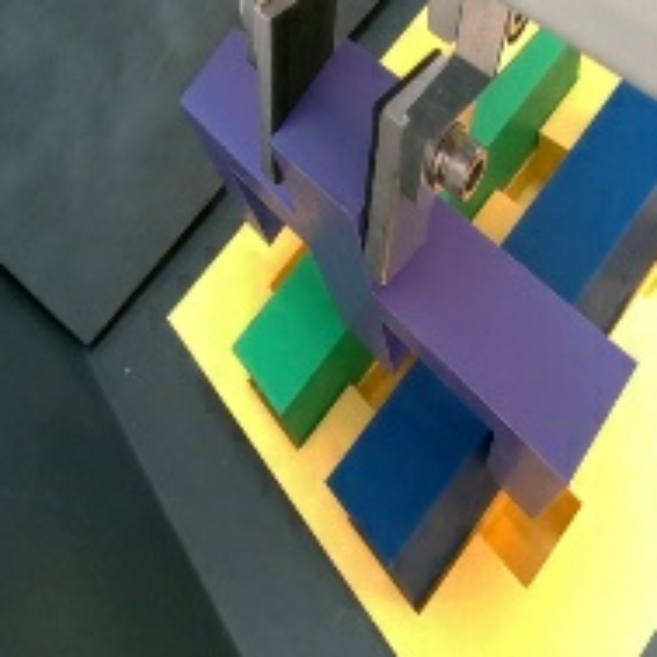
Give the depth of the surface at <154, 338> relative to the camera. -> approximately 0.362 metres
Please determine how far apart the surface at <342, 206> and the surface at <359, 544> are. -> approximately 0.123 metres
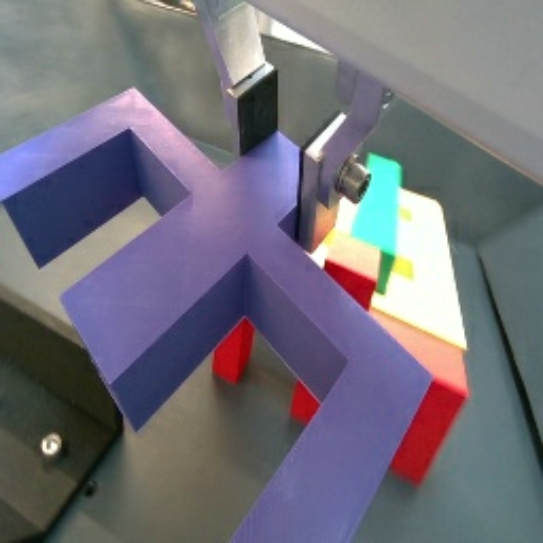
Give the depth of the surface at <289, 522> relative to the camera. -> approximately 0.080 metres
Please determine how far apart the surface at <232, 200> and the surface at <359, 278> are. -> approximately 0.087 metres
